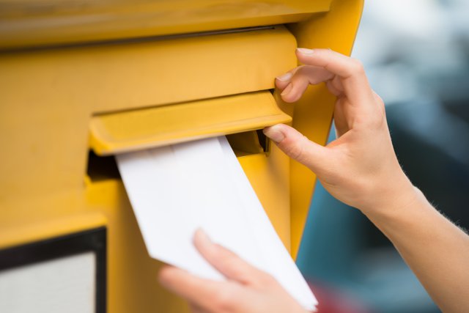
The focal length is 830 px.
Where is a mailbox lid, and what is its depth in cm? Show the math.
Location: (183, 122)
Opposite edges: (91, 136), (289, 116)
Apparent size = √((289 − 91)² + (136 − 116)²) = 199 px
True size ≈ 18.5 cm
Distance = focal length × true size / apparent size = 830 × 18.5 / 199 = 77.2 cm
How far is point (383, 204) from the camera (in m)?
0.93
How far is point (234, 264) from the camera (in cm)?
70.6
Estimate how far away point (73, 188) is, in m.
0.73
